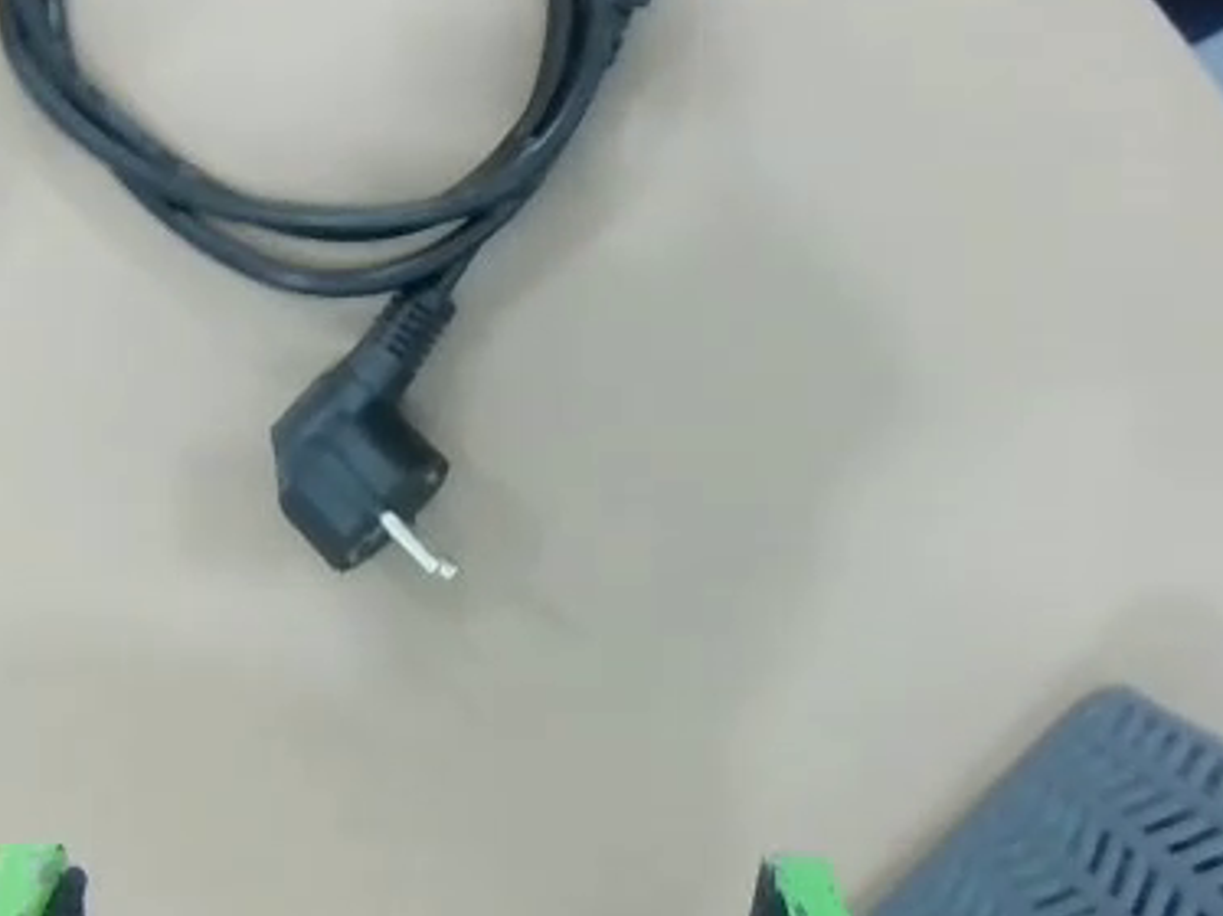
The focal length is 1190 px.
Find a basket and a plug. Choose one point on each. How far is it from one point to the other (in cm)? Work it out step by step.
Basket: pixel (1139, 848), depth ≈ 26.1 cm
Plug: pixel (361, 472), depth ≈ 26.3 cm
Offset across the image ≈ 20.3 cm
Depth offset = 26.3 - 26.1 = 0.2 cm
Distance = √(offset across the image² + depth offset²) = √(20.3² + 0.2²) = 20.3 cm
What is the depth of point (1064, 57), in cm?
28.4
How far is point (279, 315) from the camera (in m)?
0.28
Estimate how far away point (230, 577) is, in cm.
29.7
